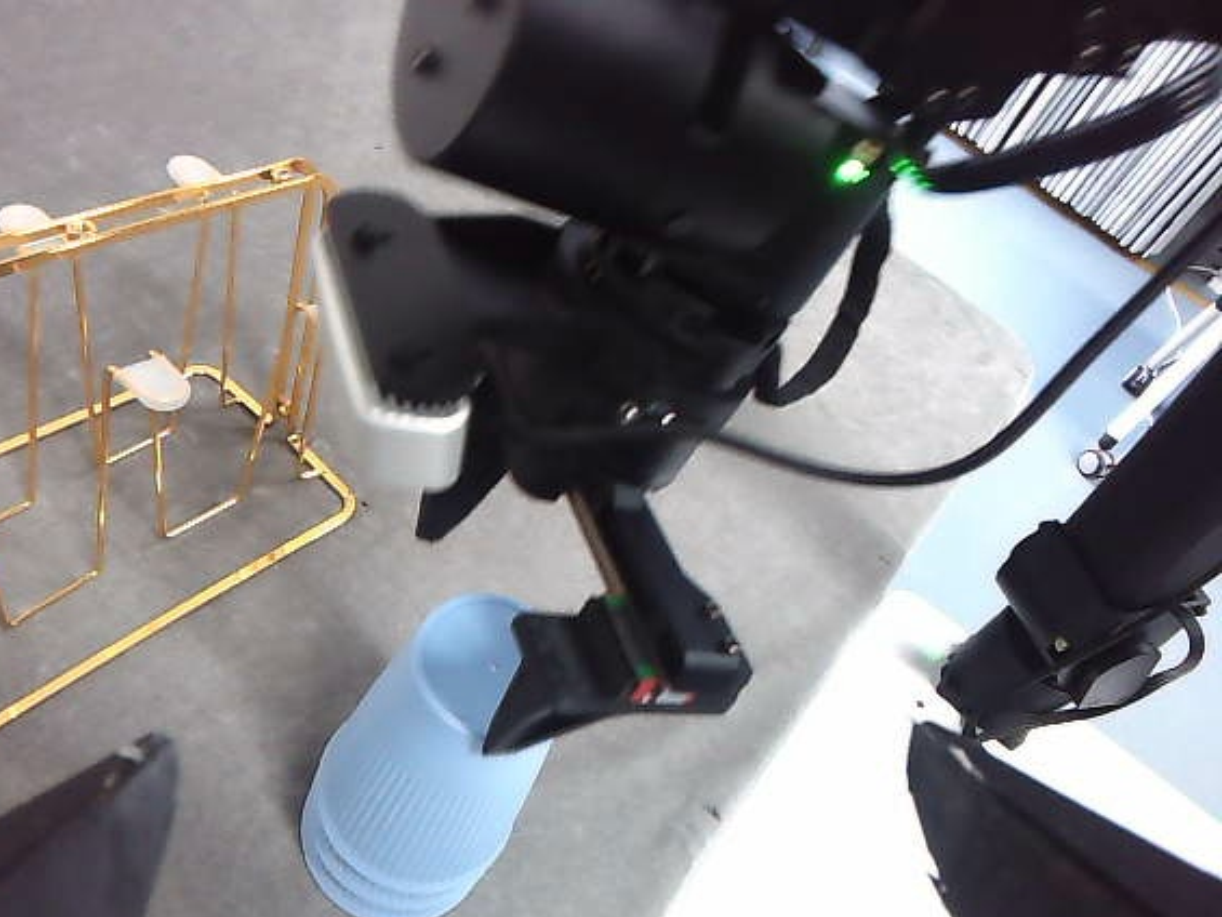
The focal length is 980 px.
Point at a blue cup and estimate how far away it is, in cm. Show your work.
Pixel: (407, 820)
Opposite edges: (361, 702), (513, 821)
Span in the image = √((513 − 361)² + (821 − 702)²) = 193 px
Actual span ≈ 7.0 cm
Distance from the camera = focal length × actual span ÷ span in the image = 980 × 7.0 ÷ 193 = 35.5 cm
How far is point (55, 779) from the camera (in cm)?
40.6
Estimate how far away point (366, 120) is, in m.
0.793
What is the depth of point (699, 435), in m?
0.272
